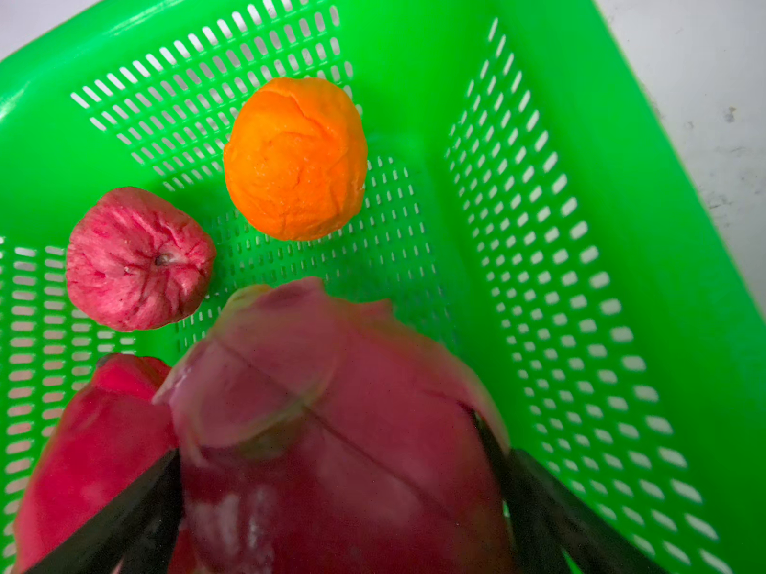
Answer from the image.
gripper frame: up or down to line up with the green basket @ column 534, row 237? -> It's up in the gripper's frame.
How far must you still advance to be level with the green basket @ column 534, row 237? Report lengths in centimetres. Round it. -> That'd be 5 cm.
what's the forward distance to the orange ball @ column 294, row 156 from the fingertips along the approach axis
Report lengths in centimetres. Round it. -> Close to 8 cm.
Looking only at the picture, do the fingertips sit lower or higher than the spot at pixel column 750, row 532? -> The fingertips are higher in the picture.
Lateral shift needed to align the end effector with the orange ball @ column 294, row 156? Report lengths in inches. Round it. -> Probably 1 in to the left.
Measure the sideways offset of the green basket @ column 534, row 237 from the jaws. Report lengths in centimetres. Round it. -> 7 cm to the right or so.
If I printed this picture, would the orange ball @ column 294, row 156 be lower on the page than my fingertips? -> No.
